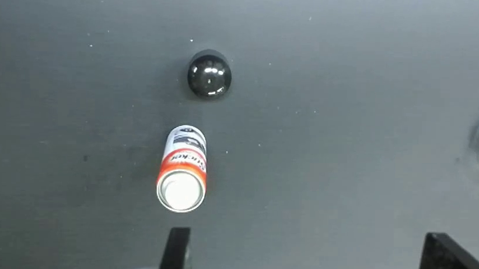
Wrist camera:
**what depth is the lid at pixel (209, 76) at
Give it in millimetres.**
493 millimetres

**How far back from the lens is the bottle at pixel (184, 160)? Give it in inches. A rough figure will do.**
18 inches

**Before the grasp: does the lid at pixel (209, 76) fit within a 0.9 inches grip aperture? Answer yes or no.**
no

